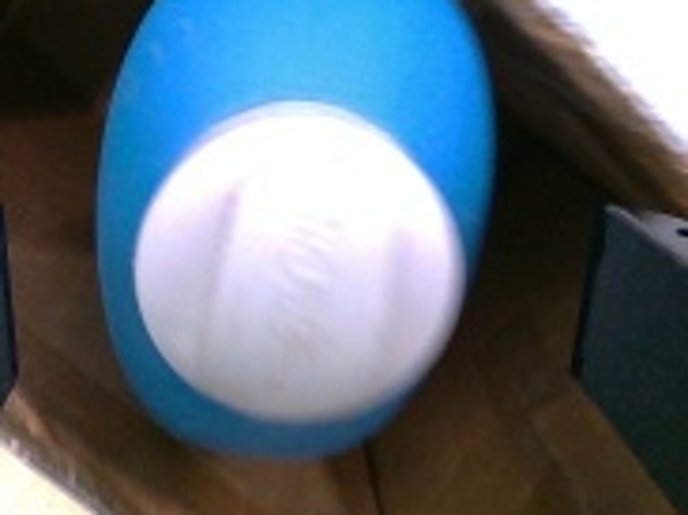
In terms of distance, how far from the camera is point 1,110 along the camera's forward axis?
20.0cm

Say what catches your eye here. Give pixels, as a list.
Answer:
- white cap (298,265)
- bottle (291,31)

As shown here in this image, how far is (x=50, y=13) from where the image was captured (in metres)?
0.245

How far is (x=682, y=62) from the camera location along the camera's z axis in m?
0.276

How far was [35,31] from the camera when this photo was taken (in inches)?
9.69

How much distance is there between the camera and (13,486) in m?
0.317

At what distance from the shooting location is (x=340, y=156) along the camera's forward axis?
0.259 feet

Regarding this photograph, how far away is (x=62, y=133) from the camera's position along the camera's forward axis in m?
0.220

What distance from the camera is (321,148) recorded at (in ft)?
0.258
